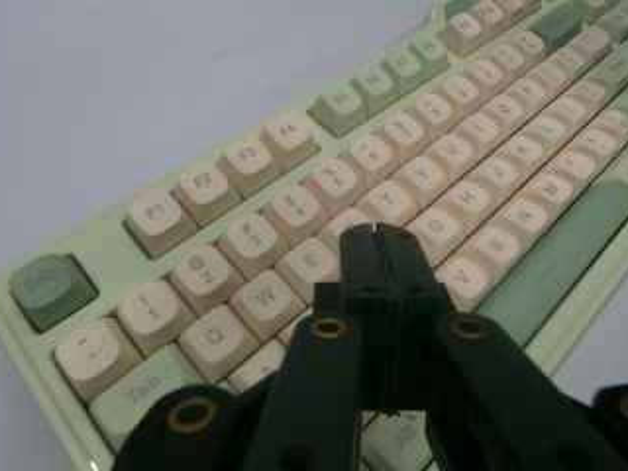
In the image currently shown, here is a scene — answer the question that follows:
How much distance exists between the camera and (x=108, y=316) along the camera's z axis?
5.28 inches

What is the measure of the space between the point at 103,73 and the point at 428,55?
178 millimetres

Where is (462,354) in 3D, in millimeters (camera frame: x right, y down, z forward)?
(22, 17, 61)

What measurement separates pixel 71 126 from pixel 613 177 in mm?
251

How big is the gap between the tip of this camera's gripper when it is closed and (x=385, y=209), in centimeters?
4.5

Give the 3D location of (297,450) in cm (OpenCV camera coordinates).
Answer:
(-0.2, 2.5, 4.9)

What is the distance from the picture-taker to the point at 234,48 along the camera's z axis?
10.11 inches

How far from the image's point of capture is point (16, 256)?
17.8cm

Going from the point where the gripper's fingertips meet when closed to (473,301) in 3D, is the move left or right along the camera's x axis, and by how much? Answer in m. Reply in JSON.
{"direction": "right", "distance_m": 0.038}

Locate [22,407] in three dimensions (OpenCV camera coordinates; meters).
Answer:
(-0.098, 0.058, 0.145)

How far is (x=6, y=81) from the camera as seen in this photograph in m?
0.238

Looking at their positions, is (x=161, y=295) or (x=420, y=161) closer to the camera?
(x=161, y=295)

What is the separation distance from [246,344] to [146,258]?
1.84 inches

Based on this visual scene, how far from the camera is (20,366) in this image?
0.125 m

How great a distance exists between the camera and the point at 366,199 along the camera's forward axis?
0.508 ft

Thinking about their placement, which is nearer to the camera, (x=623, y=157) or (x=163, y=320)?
(x=163, y=320)

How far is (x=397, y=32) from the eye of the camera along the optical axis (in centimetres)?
26.9

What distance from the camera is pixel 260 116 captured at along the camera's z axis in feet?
0.733

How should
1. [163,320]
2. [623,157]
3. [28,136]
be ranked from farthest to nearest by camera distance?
1. [28,136]
2. [623,157]
3. [163,320]

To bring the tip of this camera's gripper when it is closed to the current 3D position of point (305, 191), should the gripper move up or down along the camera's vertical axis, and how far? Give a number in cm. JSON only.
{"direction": "up", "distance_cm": 2.3}

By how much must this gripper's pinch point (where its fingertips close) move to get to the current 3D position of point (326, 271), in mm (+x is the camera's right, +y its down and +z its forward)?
(-10, 4, 26)

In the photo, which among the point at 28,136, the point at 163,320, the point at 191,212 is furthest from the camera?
the point at 28,136

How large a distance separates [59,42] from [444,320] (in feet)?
0.944

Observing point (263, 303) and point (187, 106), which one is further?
point (187, 106)

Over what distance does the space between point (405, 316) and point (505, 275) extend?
0.285 feet

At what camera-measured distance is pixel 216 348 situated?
0.124 meters

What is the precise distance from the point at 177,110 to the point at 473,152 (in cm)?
15.1
